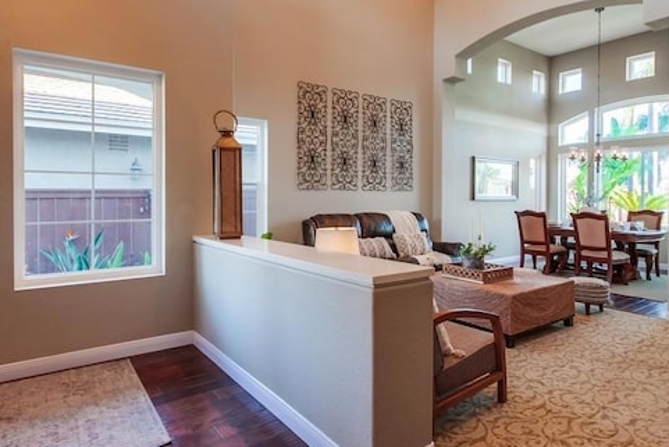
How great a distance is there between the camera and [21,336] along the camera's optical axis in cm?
311

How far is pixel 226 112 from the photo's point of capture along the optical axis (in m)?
3.75

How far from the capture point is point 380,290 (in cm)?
178

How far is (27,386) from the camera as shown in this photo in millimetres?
3003

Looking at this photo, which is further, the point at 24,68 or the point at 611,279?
the point at 611,279

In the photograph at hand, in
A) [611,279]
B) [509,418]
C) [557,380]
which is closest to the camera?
[509,418]

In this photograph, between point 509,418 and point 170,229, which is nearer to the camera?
point 509,418

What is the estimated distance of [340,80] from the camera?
5.54 metres

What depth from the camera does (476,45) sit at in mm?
5983

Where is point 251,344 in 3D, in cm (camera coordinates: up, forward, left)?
(-77, 281, 53)

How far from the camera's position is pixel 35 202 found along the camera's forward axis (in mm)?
3221

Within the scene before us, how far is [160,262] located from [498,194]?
641 cm

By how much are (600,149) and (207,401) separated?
864cm

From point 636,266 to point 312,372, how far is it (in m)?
6.54

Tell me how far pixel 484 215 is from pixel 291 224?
13.6 feet

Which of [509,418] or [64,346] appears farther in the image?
[64,346]

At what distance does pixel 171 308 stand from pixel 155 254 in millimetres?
480

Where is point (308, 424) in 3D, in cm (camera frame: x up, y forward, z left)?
(-102, 225, 13)

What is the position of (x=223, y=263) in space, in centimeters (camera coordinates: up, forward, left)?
(-29, 315, 81)

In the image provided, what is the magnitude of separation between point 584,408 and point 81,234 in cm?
374

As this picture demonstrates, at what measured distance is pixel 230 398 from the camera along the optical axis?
2.78 metres

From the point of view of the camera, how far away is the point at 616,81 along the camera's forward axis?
26.2 feet

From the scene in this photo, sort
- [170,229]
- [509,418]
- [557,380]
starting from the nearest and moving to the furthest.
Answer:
1. [509,418]
2. [557,380]
3. [170,229]
